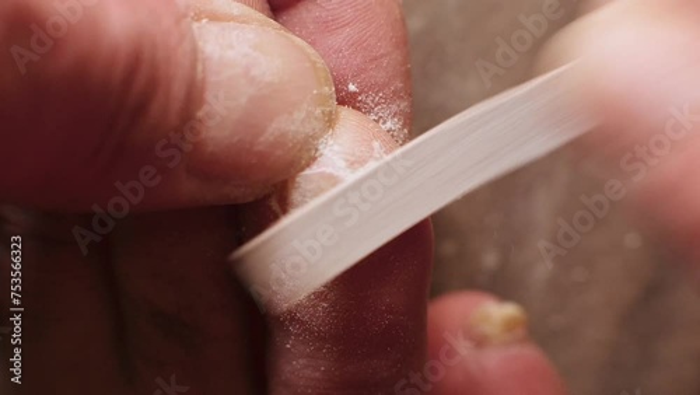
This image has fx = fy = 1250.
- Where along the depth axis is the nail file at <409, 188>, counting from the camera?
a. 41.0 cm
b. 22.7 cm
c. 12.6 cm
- c
